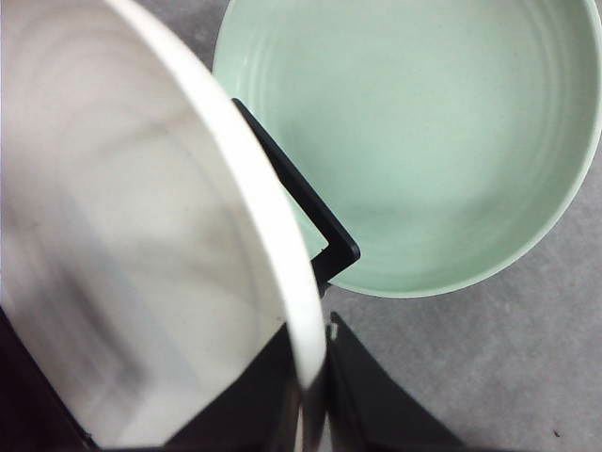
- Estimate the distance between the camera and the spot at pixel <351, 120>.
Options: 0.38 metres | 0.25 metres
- 0.25 metres
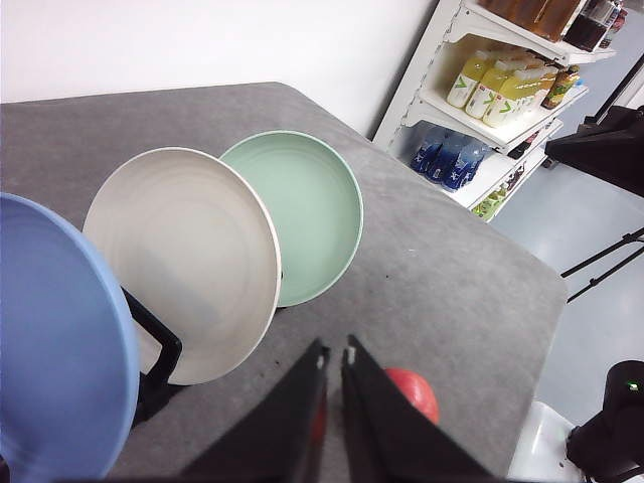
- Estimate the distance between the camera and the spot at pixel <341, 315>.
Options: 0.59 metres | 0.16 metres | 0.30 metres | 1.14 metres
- 0.59 metres
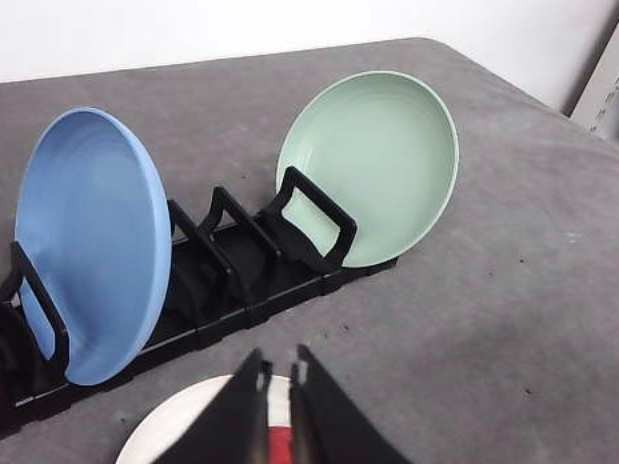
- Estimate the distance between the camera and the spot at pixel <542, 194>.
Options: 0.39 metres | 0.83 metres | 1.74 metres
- 0.83 metres
